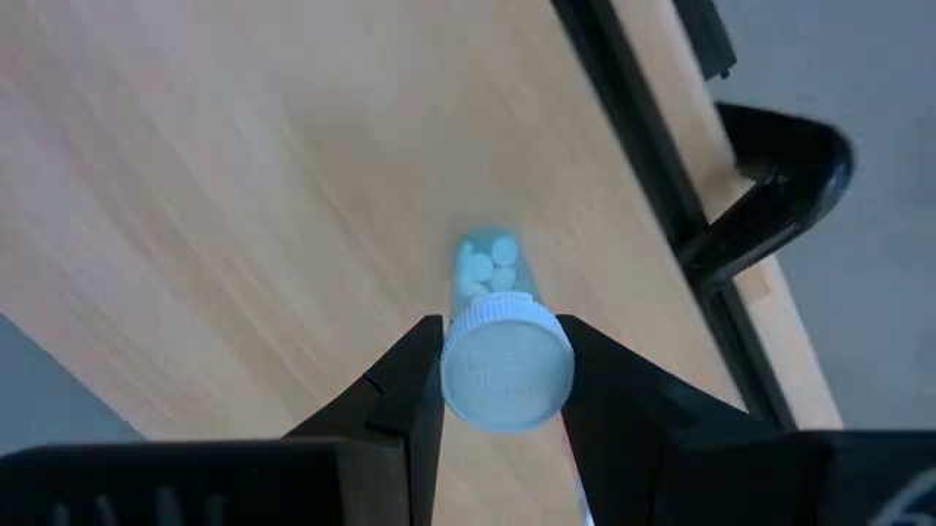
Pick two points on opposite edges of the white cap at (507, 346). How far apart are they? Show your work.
True size ≈ 2.7 cm
Endpoints: (507, 292), (507, 431)
Apparent size = 431 − 292 = 139 px
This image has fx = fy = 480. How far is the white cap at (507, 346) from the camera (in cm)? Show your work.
Distance = focal length × true size / apparent size = 480 × 2.7 / 139 = 9.3 cm
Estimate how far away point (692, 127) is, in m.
0.172
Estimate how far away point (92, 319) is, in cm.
15.7
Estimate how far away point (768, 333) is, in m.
0.214
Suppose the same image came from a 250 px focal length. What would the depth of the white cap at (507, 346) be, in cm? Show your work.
Distance = focal length × true size / apparent size = 250 × 2.7 / 139 = 4.9 cm
